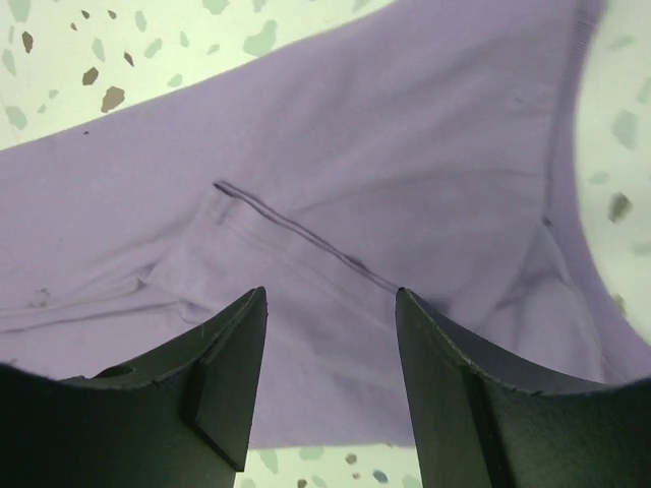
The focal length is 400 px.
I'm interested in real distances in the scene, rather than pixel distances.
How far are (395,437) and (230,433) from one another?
0.557ft

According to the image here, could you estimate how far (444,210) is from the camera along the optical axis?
0.206 metres

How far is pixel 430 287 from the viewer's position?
215mm

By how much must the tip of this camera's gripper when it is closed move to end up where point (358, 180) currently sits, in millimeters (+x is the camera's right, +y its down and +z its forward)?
(15, -55, 65)

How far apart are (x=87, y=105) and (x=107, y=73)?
2.5cm

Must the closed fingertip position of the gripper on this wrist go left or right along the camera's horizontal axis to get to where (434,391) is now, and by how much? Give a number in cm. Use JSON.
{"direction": "right", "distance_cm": 2.5}

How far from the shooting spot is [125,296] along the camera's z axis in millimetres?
272

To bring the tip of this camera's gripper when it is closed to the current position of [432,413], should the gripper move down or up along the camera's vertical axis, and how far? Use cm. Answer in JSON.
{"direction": "down", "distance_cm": 2.1}

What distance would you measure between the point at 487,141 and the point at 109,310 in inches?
10.40

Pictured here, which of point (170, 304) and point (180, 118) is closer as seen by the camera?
point (180, 118)

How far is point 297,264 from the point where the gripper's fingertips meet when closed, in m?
0.087

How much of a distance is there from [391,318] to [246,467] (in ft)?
0.506

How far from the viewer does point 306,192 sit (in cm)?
22.4

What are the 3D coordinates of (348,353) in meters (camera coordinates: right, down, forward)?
(0.009, 0.061, 0.237)

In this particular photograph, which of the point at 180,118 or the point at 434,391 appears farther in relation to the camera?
the point at 180,118

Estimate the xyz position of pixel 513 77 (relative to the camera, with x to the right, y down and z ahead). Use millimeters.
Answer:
(84, -81, 185)

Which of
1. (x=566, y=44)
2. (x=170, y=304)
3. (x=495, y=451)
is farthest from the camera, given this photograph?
(x=170, y=304)

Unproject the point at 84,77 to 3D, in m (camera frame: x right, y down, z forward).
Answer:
(-0.156, -0.108, 0.248)

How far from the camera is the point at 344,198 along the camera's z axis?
0.219 m

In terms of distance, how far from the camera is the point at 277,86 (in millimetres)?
216

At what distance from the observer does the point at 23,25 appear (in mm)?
253

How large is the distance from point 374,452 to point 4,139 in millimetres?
328

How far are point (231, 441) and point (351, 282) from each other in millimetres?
137

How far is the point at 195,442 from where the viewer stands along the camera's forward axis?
74mm

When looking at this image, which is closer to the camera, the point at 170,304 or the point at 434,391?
the point at 434,391

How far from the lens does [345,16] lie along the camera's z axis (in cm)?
20.0

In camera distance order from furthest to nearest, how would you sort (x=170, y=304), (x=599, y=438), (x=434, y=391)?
(x=170, y=304) → (x=434, y=391) → (x=599, y=438)
